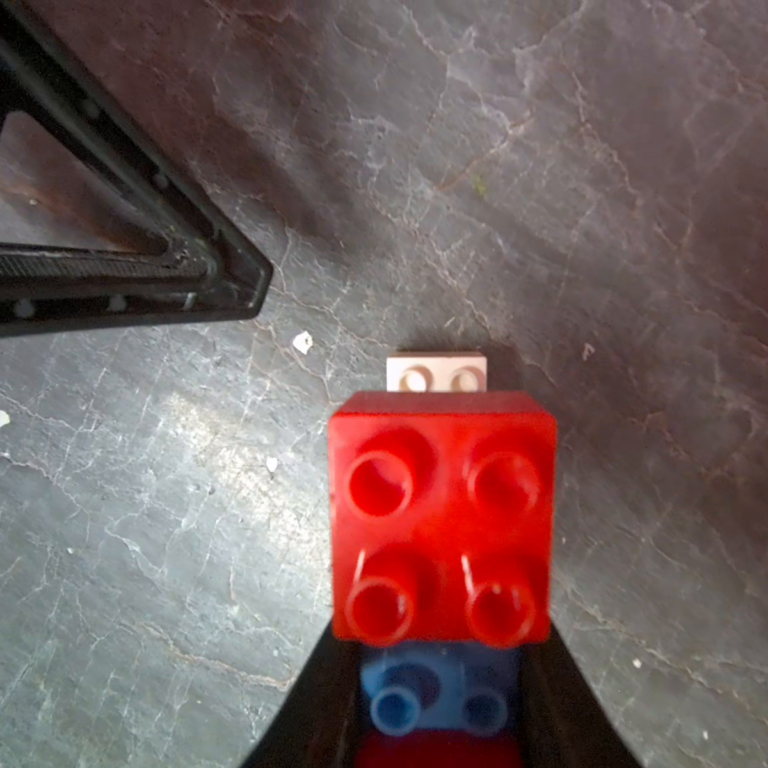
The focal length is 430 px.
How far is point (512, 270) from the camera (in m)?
0.157
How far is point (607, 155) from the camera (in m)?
0.155
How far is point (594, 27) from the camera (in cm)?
15.2
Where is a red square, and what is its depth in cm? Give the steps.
Pixel: (443, 465)
Opposite edges: (332, 519), (552, 520)
Span in pixels = sqrt((552 - 332)^2 + (520 - 519)^2) = 220 px
Actual span ≈ 3.1 cm
Depth = focal length * actual span / span in pixels = 430 * 3.1 / 220 = 6.1 cm
